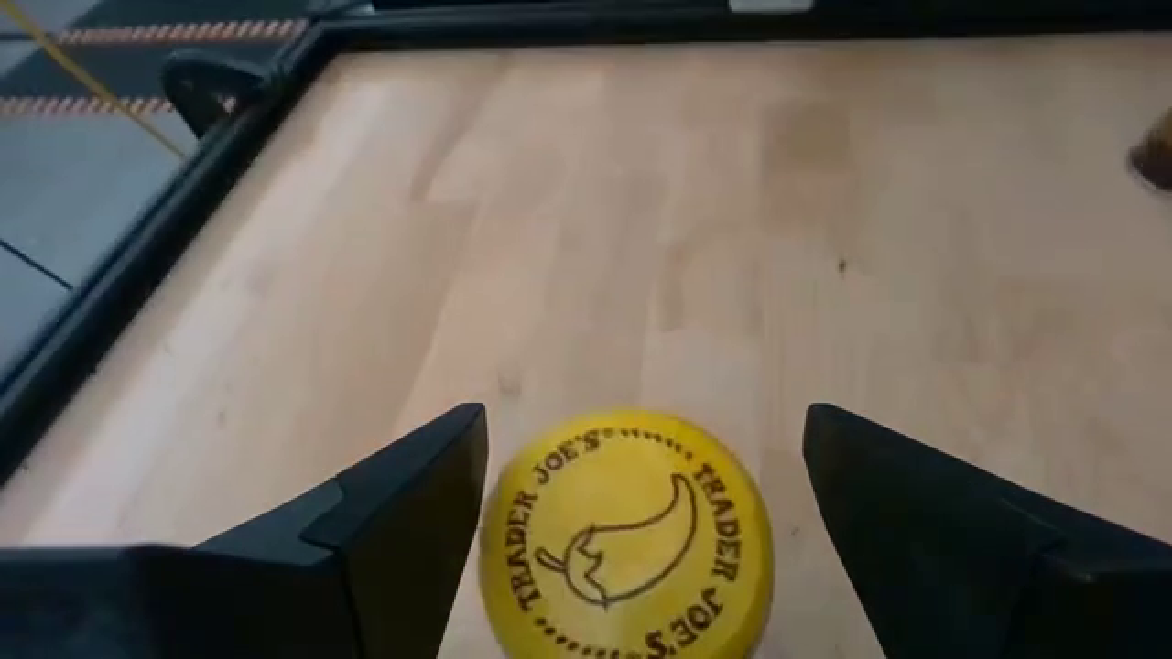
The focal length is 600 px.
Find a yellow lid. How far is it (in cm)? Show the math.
Position in the image: (629, 548)
Edges: (482, 534), (770, 534)
Apparent span = 770 - 482 = 288 px
Real span ≈ 4.6 cm
Depth = focal length × real span / apparent span = 600 × 4.6 / 288 = 9.6 cm
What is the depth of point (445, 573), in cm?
8.5
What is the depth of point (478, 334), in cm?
26.0
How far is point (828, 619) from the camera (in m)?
0.179
